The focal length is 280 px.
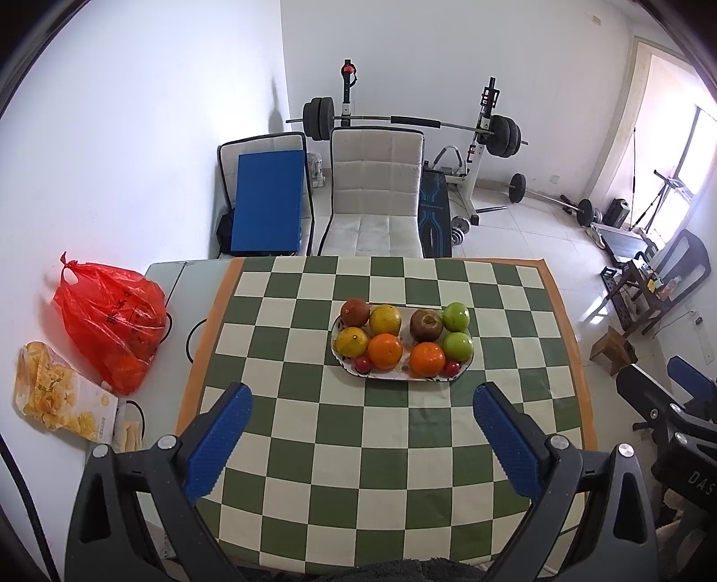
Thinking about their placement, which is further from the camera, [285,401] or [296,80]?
[296,80]

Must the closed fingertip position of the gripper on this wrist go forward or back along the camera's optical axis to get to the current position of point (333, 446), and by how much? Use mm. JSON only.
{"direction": "forward", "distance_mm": 290}

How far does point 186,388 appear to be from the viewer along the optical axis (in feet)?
1.520

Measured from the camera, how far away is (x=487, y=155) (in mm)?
1984

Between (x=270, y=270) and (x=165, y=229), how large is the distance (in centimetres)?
48.0

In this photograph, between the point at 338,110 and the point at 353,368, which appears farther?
the point at 338,110

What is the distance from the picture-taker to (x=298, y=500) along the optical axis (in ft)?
1.184

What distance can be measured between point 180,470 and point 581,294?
2.236 metres

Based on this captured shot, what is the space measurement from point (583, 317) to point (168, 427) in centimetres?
217.1

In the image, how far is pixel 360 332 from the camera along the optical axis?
48.1 centimetres

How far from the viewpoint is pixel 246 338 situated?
536 mm

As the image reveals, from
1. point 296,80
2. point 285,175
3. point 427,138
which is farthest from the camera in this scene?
point 427,138

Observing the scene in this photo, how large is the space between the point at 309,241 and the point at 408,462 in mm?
972

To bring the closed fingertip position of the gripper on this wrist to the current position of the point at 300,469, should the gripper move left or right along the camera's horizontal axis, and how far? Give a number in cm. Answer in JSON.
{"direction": "left", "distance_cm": 10.0}

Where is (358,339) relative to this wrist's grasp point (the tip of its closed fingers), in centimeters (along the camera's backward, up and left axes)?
(-34.0, -2.6, 0.3)

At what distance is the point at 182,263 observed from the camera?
0.667 meters

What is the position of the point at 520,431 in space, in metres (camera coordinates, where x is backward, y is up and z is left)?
(-0.073, -0.042, -0.053)

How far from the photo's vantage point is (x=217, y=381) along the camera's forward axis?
0.480 m

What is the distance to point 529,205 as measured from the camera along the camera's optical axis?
2148mm

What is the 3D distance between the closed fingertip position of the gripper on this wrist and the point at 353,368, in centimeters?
36.2

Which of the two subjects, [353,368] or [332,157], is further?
[332,157]

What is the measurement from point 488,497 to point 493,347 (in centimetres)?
30.7

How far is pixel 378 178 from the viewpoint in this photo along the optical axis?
1.114m

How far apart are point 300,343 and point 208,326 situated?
22.5 cm

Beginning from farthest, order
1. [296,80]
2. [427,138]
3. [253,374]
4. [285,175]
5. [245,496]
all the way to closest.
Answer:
[427,138] → [296,80] → [285,175] → [253,374] → [245,496]

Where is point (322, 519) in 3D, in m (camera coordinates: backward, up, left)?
(-0.343, -0.351, 0.062)

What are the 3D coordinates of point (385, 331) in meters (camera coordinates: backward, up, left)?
(-0.495, -0.049, -0.045)
